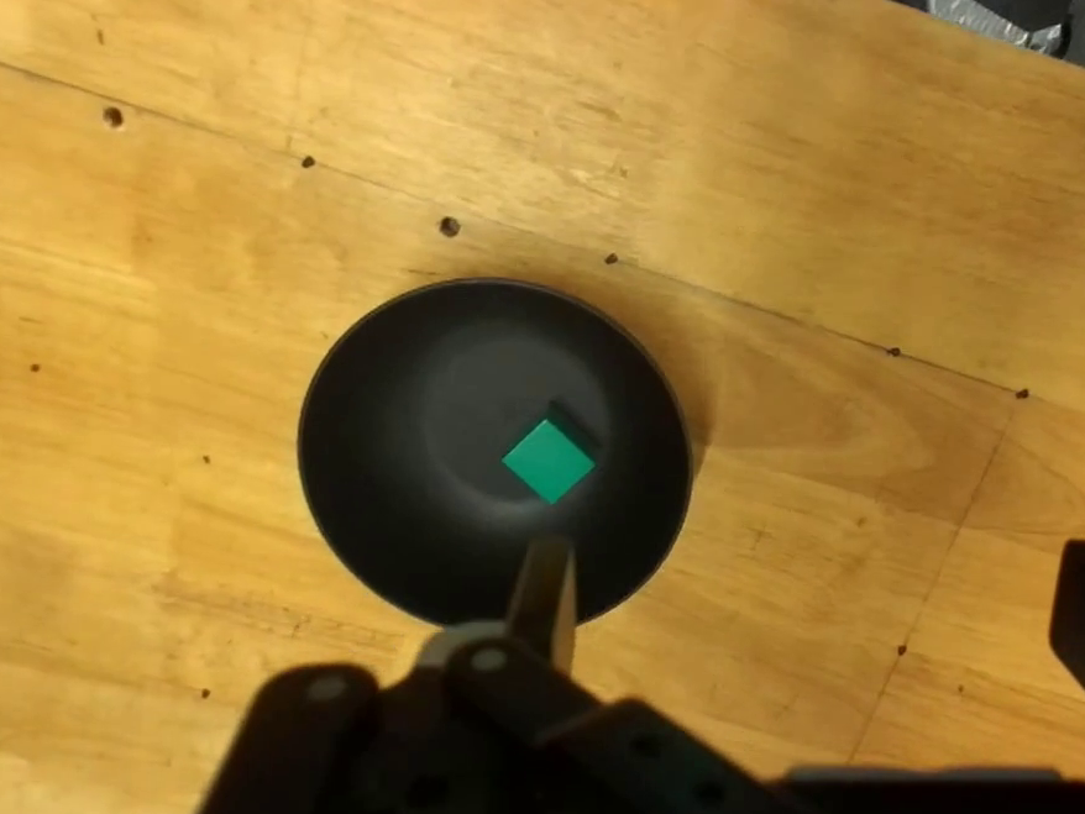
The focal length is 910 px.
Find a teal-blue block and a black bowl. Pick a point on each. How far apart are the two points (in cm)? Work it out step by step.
Teal-blue block: at (549, 461), depth ~ 43.4 cm
Black bowl: at (482, 356), depth ~ 44.0 cm
Difference in the image plane ~ 6.1 cm
Depth difference = 44.0 - 43.4 = 0.6 cm
Straight-line distance = sqrt(difference in the image plane**2 + depth difference**2) = sqrt(6.1**2 + 0.6**2) = 6.1 cm
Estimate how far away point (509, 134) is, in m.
0.414
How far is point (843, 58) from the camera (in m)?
0.400
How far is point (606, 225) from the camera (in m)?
0.426
